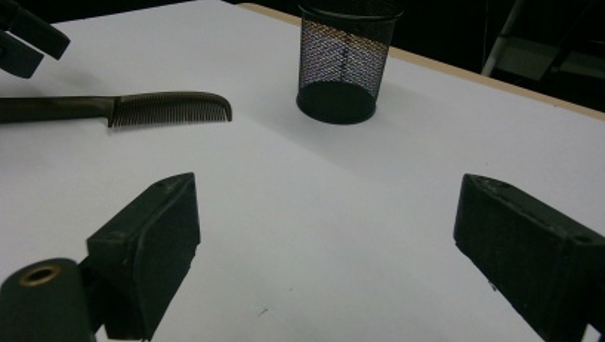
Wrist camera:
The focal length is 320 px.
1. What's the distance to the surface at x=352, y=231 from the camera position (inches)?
8.4 in
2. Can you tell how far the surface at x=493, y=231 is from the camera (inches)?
3.2 in
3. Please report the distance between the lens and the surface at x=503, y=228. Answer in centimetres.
7.9 cm
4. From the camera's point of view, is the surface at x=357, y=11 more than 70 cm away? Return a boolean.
false
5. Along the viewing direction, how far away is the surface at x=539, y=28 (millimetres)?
1587 mm
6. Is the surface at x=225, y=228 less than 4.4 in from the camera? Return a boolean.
false
